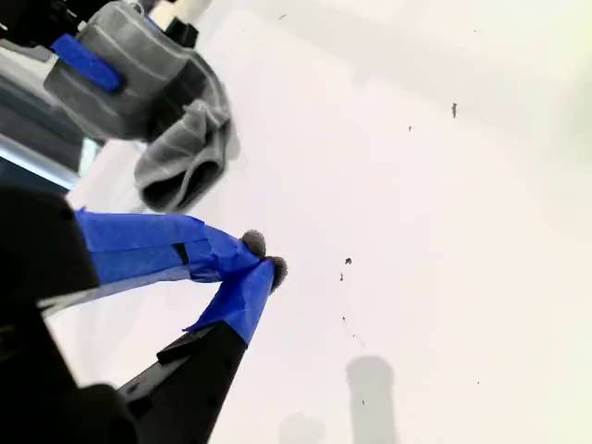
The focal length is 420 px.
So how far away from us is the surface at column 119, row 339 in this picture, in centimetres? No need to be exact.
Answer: The depth is 31 cm.
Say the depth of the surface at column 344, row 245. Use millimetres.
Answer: Estimated at 208 mm.
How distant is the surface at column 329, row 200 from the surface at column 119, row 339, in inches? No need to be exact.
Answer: About 8 in apart.
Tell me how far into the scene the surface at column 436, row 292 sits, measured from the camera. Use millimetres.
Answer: 167 mm.
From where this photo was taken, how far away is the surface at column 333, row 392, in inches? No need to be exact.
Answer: It's roughly 7 in from the lens.
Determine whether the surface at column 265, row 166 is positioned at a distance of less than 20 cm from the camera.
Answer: no
